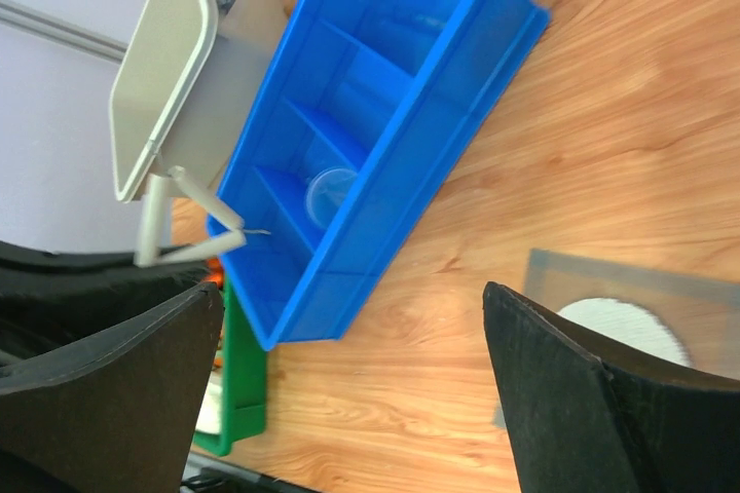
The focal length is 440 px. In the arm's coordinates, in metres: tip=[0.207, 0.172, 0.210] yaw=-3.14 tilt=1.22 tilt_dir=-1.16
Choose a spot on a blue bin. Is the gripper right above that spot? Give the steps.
Blue bin: at (442, 41)
Going straight down, the gripper lands at: (577, 306)
Gap right in the picture: about -0.033 m
Gap up in the picture: about 0.164 m
Picture right, in the arm's axes = (cos(yaw), sin(yaw)) = (cos(-3.14), sin(-3.14)) = (-1.000, -0.002)
Picture up, in the arm's axes = (-sin(yaw), cos(yaw)) = (0.002, -1.000)
Move = gap right * picture right + gap up * picture up = -0.033 * (-1.000, -0.002) + 0.164 * (0.002, -1.000) = (0.033, -0.164) m
New position = tip + move = (0.207, 0.172) + (0.033, -0.164) = (0.240, 0.008) m
Distance to move = sqrt(0.033^2 + (-0.164)^2) = 0.167 m
Lined up (within 0.02 m)? 0.167 >= 0.02, so no
